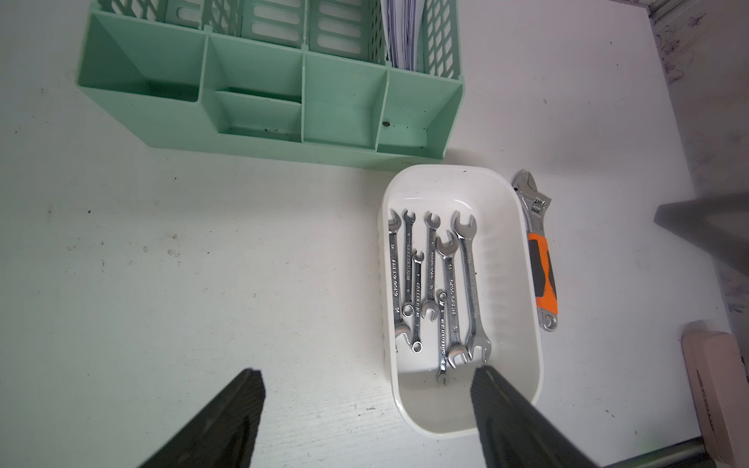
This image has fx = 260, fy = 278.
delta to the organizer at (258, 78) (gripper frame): 11.6 cm to the left, 9.7 cm up and 24.6 cm forward.
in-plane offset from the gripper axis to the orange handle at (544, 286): 23.3 cm to the right and 13.3 cm down.
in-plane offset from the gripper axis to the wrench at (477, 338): 13.1 cm to the right and 17.0 cm down.
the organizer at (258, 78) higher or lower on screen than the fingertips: Higher.
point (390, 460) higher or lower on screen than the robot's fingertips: Lower.
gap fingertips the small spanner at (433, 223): 25.7 cm.
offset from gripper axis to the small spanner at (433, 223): 7.9 cm to the right and 5.4 cm down.
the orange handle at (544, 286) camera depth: 35.1 cm.
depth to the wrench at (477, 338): 32.4 cm.
